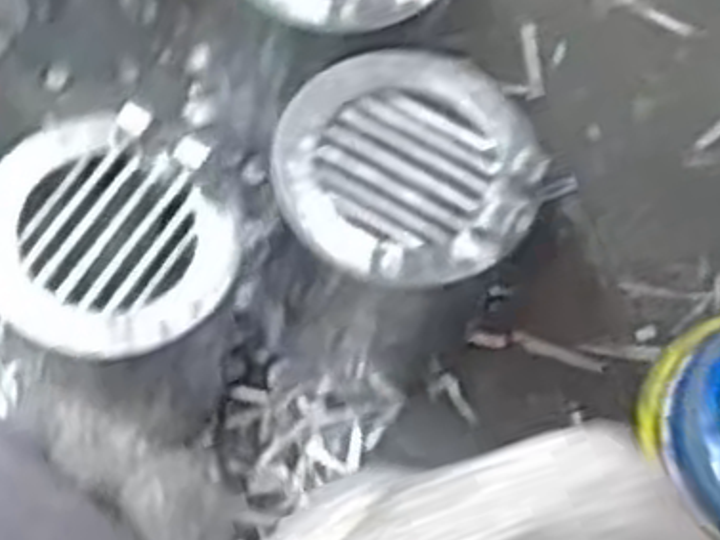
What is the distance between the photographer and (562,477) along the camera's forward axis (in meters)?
0.205

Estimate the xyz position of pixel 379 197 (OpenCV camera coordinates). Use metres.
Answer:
(0.005, -0.024, 0.472)

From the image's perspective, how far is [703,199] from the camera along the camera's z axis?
0.622m

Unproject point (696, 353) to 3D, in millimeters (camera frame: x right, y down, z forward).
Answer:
(127, 33, 570)

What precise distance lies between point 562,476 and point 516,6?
0.471m

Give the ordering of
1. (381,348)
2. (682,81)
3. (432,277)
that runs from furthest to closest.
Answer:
(682,81) > (381,348) > (432,277)

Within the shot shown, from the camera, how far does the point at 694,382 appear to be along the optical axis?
56.2 centimetres

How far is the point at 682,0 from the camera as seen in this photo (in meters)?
0.664

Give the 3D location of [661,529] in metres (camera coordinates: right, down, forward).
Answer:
(0.041, 0.037, 0.205)

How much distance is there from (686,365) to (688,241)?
0.213 feet

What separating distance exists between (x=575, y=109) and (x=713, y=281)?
0.094m

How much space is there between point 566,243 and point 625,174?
44 millimetres

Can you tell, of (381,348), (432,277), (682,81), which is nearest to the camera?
(432,277)

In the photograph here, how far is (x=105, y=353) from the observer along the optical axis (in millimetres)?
431

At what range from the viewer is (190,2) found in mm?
621

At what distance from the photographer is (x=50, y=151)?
0.458m

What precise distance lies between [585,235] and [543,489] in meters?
0.404

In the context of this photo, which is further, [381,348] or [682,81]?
[682,81]

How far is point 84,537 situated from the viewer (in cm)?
30.4

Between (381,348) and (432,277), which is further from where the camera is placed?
(381,348)

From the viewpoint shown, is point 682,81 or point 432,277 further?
point 682,81

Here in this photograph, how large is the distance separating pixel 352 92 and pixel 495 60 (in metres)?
0.176

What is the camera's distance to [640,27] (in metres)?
0.653
